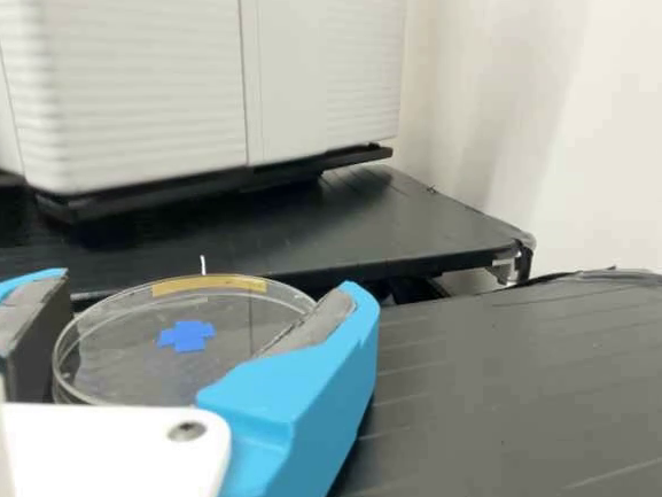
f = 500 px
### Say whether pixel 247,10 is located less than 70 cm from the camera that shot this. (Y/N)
Y.

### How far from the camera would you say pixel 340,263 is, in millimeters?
Roughly 280 mm.

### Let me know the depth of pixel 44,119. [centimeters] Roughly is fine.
Roughly 27 cm.

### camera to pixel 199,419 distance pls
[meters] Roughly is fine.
Roughly 0.07 m.

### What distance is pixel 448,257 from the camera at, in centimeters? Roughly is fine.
Roughly 29 cm.

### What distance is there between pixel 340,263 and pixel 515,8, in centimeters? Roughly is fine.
Roughly 25 cm.

